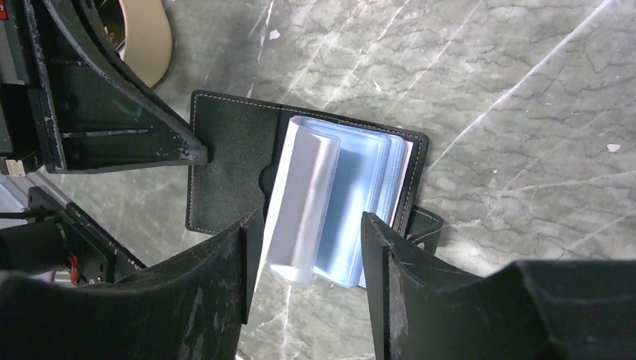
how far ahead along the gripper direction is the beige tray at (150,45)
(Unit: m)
The gripper's remaining advance to be level with the beige tray at (150,45) is 0.162 m.

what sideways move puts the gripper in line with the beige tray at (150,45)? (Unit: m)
Centering the tool tip on the beige tray at (150,45) calls for a sideways translation of 0.132 m left.

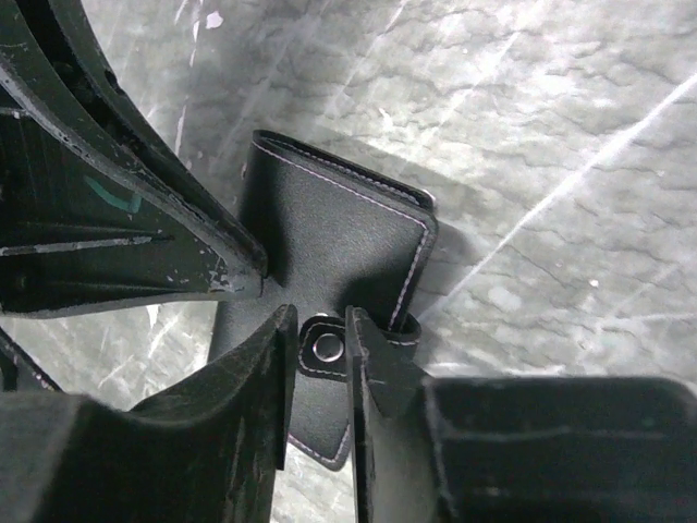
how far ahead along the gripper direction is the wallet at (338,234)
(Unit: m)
The gripper's remaining advance to be level with the wallet at (338,234) is 0.024 m.

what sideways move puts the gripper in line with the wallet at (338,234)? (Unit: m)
Centering the tool tip on the wallet at (338,234) calls for a sideways translation of 0.005 m right.

